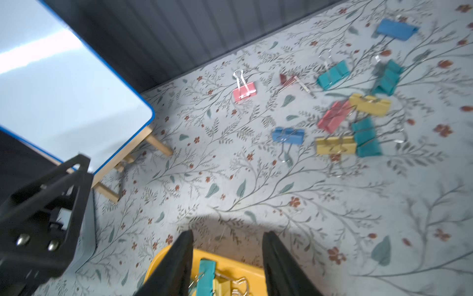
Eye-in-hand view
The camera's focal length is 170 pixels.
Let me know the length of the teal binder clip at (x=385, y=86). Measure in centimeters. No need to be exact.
~5 cm
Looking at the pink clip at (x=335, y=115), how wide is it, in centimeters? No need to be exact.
~3 cm
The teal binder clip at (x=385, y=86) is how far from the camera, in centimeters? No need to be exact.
~26 cm
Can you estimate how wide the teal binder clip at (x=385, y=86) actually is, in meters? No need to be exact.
~0.03 m
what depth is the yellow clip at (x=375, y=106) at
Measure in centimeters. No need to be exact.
~25 cm
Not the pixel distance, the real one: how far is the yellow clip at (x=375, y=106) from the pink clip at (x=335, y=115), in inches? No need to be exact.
~2 in
